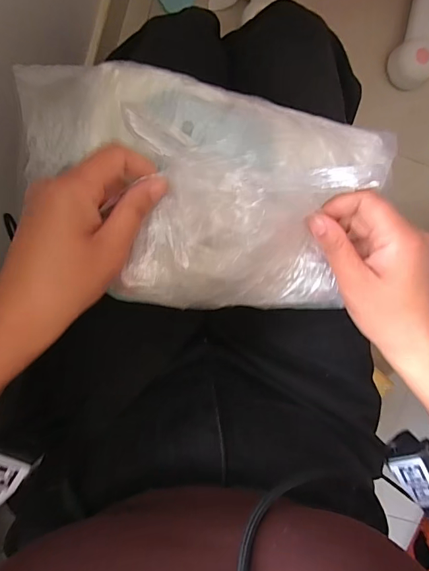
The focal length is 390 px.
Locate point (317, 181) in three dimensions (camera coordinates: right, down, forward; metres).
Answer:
(0.068, -0.069, 0.257)

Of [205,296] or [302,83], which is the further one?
[302,83]

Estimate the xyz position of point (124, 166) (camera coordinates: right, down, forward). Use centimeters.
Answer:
(-5.8, -7.6, 25.0)

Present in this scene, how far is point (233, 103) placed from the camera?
0.934ft

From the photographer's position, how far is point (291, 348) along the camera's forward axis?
37.5cm

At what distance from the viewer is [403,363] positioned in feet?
0.92

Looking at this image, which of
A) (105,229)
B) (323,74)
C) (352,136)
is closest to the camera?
(105,229)

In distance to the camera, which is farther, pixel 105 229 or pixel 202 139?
pixel 202 139

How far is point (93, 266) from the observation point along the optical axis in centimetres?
24.4

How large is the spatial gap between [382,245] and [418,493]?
186mm

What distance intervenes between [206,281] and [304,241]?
83 millimetres

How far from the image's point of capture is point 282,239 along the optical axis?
272mm

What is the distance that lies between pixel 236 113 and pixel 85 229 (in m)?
0.14

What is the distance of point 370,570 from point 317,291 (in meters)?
0.18

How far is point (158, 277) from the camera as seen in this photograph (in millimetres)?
281

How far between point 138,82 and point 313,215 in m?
0.16

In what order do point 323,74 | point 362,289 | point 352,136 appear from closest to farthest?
point 362,289 → point 352,136 → point 323,74

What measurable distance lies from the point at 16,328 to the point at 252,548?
179 millimetres

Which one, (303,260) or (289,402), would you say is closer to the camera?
(303,260)

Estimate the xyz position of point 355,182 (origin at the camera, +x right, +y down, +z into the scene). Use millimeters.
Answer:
(88, -65, 245)

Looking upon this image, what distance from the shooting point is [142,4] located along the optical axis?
2.543ft

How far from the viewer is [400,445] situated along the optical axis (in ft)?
0.98

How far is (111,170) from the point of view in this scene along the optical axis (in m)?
0.24
